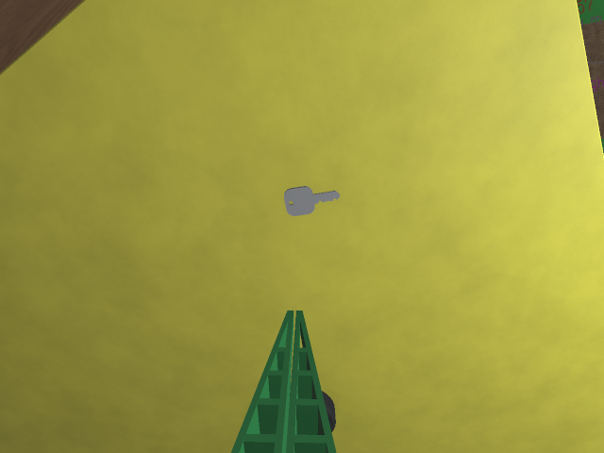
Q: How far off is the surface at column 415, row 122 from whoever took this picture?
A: about 24.3cm
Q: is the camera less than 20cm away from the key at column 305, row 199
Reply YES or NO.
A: NO
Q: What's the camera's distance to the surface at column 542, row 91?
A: about 23.1cm
